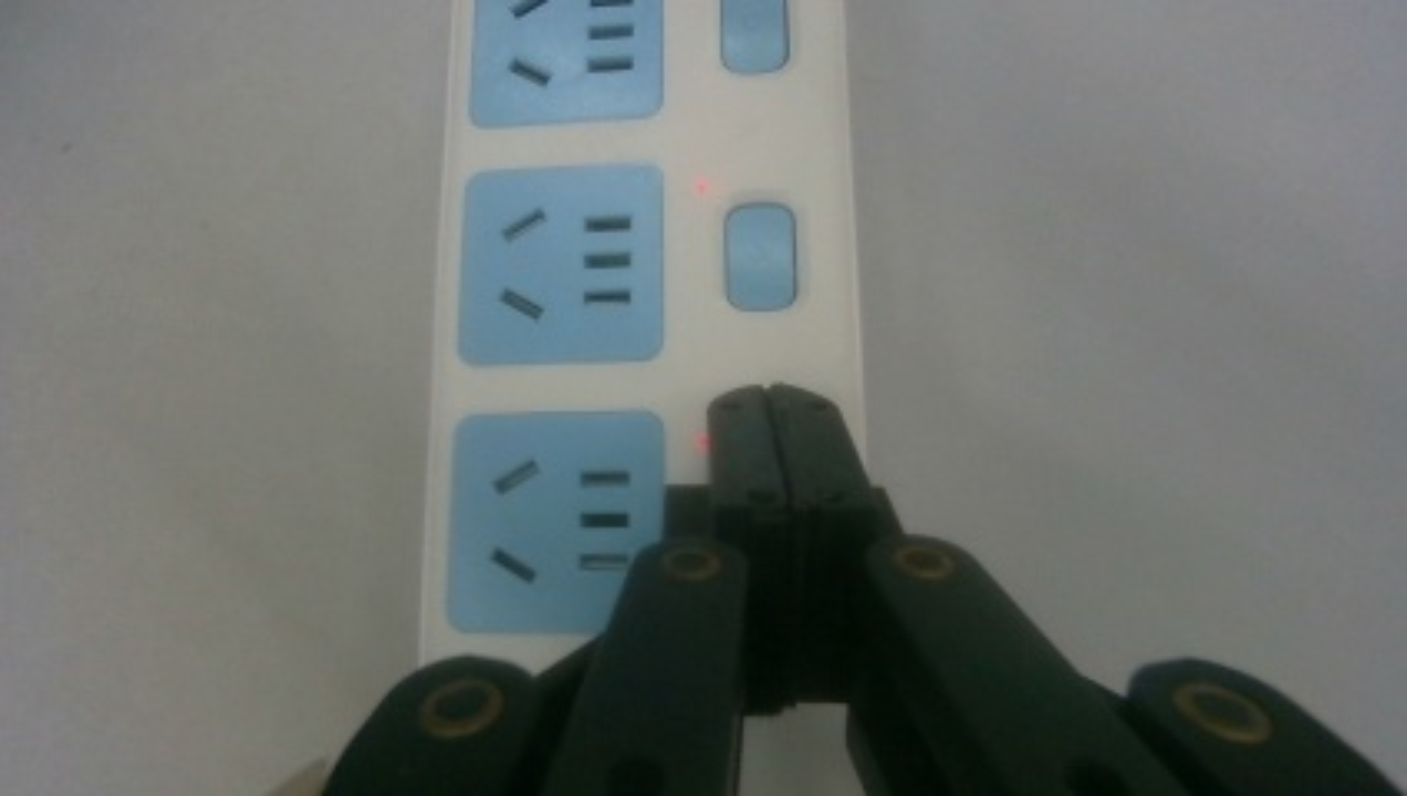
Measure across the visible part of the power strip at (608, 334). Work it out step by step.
True span ≈ 6.9 cm
Edge pixels: (436, 334), (857, 334)
Apparent span = 857 − 436 = 421 px
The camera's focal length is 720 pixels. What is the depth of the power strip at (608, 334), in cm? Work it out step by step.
Distance = focal length × true span / apparent span = 720 × 6.9 / 421 = 11.8 cm
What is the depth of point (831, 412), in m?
0.091
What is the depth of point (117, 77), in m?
0.169
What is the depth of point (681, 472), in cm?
11.2
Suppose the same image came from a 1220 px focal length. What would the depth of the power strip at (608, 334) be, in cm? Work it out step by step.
Distance = focal length × true span / apparent span = 1220 × 6.9 / 421 = 20.0 cm
